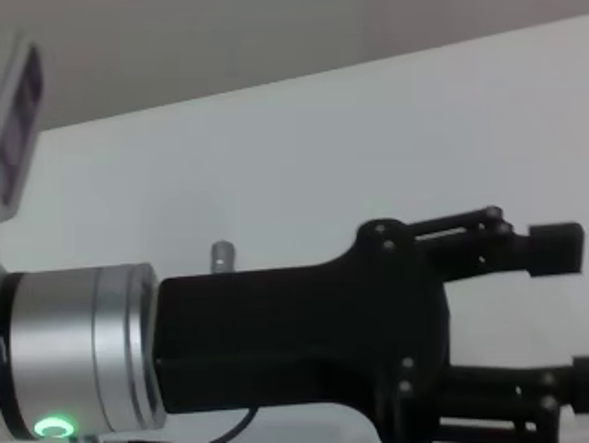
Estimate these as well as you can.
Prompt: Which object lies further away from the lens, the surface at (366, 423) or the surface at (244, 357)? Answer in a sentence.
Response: The surface at (366, 423) is further.

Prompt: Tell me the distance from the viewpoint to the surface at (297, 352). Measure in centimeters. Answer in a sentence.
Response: That's 34.2 centimeters.

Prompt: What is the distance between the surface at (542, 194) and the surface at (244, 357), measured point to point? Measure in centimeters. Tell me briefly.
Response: Looks like 30.4 centimeters.

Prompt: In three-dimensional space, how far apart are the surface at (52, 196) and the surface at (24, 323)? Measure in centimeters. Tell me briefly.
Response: About 33.5 centimeters, straight-line.

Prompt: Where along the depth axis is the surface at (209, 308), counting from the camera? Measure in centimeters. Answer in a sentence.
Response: I'd say 35.4 centimeters.

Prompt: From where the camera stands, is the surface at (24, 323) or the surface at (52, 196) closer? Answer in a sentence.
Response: The surface at (24, 323) is nearer.

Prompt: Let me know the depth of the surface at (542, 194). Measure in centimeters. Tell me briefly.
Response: Looks like 60.3 centimeters.

